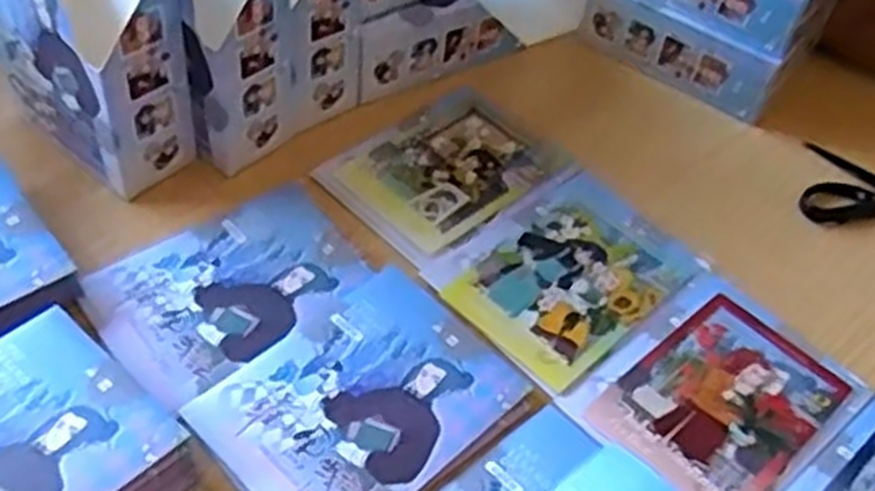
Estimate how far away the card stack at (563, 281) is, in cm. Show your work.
Endpoints: (483, 334), (632, 206)
Real size ≈ 11.7 cm
Size in pixels = √((632 - 483)² + (334 - 206)²) = 196 px
Focal length ≈ 910 px
Depth = focal length · real size / size in pixels = 910 · 11.7 / 196 = 54.3 cm
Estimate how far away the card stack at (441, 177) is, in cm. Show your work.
Endpoints: (312, 176), (569, 157)
Real size ≈ 16.7 cm
Size in pixels = √((569 - 312)² + (176 - 157)²) = 258 px
Depth = focal length · real size / size in pixels = 910 · 16.7 / 258 = 58.9 cm
